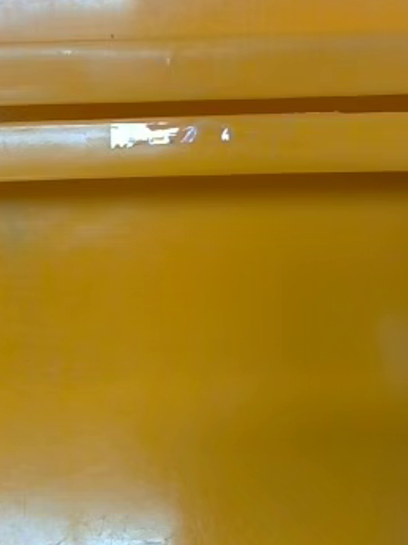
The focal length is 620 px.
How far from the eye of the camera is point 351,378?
251 mm

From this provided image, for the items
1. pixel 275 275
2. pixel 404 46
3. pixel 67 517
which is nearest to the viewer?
pixel 404 46

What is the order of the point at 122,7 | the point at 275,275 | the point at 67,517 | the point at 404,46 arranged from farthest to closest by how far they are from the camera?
the point at 67,517 → the point at 275,275 → the point at 122,7 → the point at 404,46

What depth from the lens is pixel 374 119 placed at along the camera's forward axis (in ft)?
0.550

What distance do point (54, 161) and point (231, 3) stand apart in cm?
9.5

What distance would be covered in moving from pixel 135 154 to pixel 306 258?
9.6 cm

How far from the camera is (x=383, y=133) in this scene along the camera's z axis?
0.168m

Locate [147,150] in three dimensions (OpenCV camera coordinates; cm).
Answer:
(-1.5, -3.1, 16.8)

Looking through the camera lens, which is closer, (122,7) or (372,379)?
(122,7)

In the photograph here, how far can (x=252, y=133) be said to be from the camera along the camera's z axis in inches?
6.59

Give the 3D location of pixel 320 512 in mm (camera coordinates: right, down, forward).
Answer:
(51, 106, 264)

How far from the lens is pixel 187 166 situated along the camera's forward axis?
0.554 feet

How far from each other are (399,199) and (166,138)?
0.108 meters

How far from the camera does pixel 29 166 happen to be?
168 millimetres

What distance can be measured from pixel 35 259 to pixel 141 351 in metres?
0.054

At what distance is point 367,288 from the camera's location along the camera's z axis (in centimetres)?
24.3

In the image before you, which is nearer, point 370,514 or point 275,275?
point 275,275

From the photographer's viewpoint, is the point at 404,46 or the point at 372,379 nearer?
the point at 404,46

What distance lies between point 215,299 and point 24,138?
103 millimetres

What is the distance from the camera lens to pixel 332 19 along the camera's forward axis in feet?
0.732

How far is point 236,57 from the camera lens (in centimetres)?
16.4

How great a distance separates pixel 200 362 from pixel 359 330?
0.065 m

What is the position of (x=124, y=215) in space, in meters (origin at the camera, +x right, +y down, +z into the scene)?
(-0.030, -0.021, 0.235)
